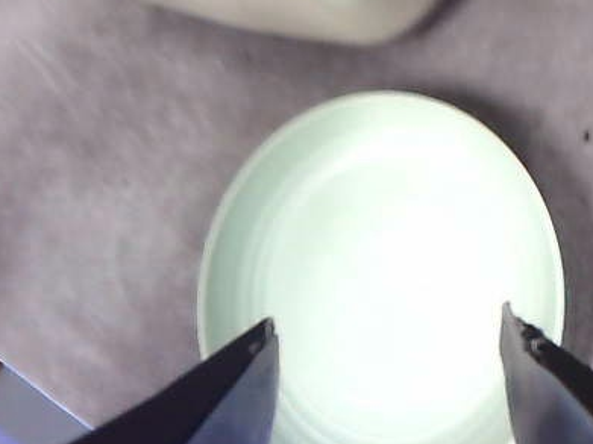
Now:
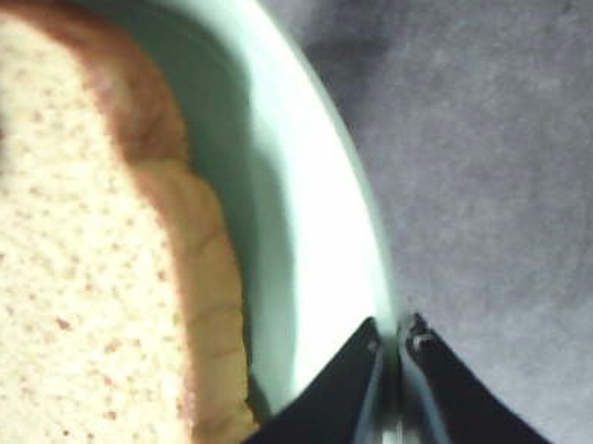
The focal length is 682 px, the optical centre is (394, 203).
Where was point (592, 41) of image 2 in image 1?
[562, 150]
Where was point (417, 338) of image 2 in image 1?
on the gripper
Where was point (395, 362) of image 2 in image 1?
on the gripper
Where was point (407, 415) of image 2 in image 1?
on the gripper
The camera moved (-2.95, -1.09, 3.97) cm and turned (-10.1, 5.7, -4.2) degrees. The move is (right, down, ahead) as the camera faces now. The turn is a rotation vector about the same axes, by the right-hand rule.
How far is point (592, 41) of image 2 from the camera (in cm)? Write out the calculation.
In image 1: (562, 150)
Lens distortion: small
Corrected for the turn = (562, 150) rotated by (10.1, -5.7, 4.2) degrees = (503, 39)
Shift in x = 503 - 592 = -89 px
Pixels from centre = 503 - 394 = 109 px
Depth = (focal length * move right - pixels from centre * move ahead) / shift = (682 * (-2.95) - 109 * 3.97) / (-89) = (-2011.9 - 432.73) / (-89) = -2444.63 / (-89) = 27.5 cm
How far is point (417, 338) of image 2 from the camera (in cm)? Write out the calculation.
In image 1: it moves with the camera, so can't triangulate
Depth by eye ~ 11.8 cm
